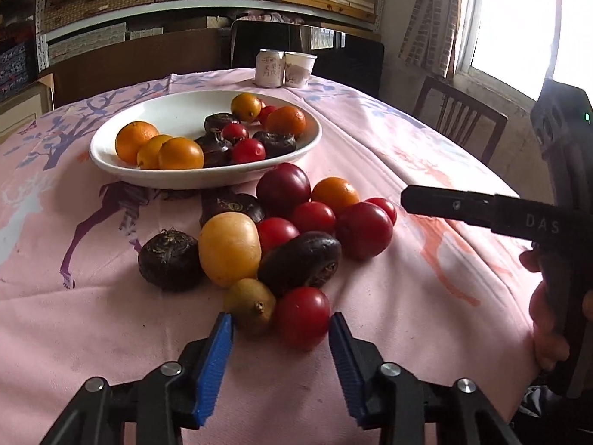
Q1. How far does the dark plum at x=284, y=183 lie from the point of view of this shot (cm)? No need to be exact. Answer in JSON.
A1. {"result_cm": 18}

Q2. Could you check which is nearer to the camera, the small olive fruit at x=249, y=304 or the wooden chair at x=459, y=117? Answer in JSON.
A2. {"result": "small olive fruit"}

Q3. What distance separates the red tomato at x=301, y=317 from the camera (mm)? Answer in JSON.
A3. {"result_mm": 121}

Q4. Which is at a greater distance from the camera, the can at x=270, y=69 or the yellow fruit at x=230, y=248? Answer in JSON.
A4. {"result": "can"}

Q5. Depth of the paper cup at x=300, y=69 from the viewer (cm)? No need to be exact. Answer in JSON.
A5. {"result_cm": 49}

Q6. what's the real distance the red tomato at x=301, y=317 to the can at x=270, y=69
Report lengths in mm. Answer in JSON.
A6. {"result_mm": 561}

